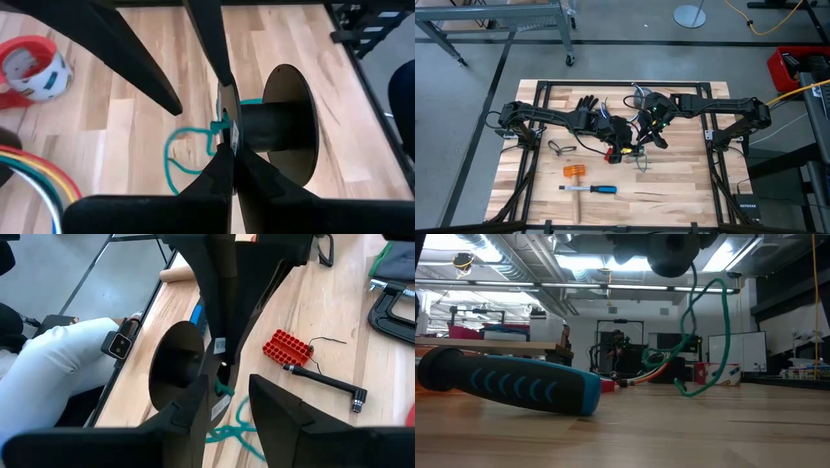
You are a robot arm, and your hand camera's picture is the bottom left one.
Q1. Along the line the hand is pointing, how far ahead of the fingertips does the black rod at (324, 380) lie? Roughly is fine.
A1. approximately 16 cm

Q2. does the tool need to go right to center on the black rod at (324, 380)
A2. yes

